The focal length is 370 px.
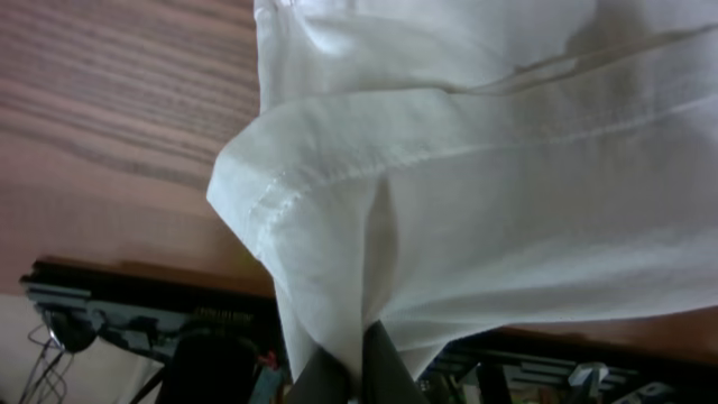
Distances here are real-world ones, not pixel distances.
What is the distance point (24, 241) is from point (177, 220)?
125 mm

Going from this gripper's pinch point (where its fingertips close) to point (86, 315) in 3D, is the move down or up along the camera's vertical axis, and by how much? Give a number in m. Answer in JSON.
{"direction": "down", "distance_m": 0.054}

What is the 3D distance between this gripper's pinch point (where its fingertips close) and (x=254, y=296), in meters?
0.23

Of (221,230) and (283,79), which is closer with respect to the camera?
(283,79)

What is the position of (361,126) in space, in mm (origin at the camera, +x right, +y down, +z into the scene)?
(1, -38, 182)

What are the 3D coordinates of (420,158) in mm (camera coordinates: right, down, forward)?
(31, -23, 187)

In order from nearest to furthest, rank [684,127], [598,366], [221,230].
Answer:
[684,127] < [221,230] < [598,366]

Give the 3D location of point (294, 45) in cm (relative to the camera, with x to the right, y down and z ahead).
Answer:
(-3.0, -7.3, 16.8)

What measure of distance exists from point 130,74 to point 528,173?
211mm

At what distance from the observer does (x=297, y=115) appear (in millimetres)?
181

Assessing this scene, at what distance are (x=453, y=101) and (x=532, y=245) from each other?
9.3cm

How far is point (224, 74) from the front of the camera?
0.589 feet

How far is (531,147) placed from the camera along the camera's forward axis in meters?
0.19

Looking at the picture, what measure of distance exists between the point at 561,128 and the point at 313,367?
18.1 cm

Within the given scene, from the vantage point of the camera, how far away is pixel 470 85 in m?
0.18

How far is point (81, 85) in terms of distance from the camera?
18.5 cm

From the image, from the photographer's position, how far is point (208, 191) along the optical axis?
221 mm

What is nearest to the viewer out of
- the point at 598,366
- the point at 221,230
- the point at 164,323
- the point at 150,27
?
the point at 150,27

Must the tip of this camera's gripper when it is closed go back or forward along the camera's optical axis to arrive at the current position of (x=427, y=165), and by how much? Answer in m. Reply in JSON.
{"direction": "forward", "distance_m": 0.094}

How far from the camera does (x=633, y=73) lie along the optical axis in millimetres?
177

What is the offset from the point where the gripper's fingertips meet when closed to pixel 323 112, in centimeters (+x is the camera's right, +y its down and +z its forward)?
(-1.7, -7.8, 8.5)

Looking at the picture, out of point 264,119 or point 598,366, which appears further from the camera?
point 598,366

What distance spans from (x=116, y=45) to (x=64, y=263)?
198 millimetres

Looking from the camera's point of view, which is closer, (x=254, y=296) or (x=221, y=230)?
(x=221, y=230)

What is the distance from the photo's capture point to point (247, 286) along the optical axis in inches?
11.60

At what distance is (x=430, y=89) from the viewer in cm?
17.9

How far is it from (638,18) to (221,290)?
0.32m
